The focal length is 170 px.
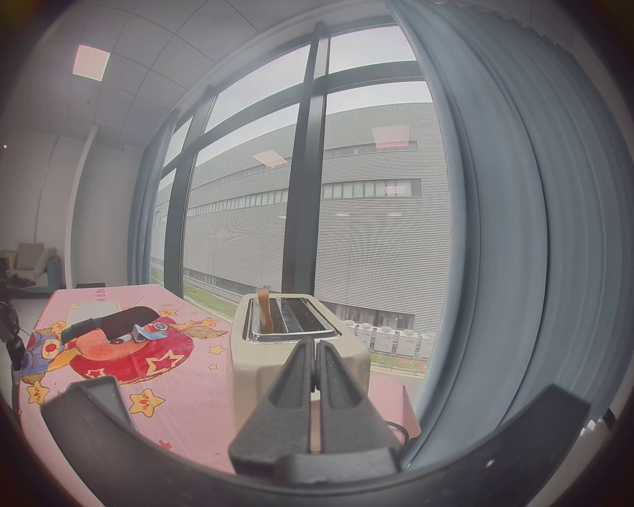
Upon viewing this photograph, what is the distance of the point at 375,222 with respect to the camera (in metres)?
0.619

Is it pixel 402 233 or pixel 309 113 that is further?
pixel 309 113

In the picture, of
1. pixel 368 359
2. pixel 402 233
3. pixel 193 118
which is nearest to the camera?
pixel 368 359

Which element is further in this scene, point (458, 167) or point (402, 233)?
point (402, 233)

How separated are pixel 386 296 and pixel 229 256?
94.9cm

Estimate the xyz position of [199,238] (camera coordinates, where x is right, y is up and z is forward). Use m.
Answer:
(-0.963, 0.121, 1.248)

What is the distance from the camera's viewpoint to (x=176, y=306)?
0.526m

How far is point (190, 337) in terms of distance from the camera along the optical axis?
35.7cm

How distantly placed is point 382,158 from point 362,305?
1.934ft

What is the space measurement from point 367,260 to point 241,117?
55.87 inches

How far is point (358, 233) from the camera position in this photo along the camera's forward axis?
0.648 metres

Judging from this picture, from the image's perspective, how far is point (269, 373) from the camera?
0.103 m

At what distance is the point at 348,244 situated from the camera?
0.665m

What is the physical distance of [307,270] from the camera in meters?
0.734

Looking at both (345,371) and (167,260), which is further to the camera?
(167,260)

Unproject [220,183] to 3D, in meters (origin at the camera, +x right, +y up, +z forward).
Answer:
(-0.739, 0.531, 1.153)

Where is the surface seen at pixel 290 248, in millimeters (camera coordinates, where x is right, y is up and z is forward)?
(-110, 20, 706)

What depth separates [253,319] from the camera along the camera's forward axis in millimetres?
186

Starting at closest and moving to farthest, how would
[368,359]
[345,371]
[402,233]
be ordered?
[345,371], [368,359], [402,233]

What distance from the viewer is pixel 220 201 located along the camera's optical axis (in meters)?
1.127

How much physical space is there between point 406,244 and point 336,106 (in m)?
0.806

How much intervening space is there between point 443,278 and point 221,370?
670mm

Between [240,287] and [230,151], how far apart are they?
3.390 ft
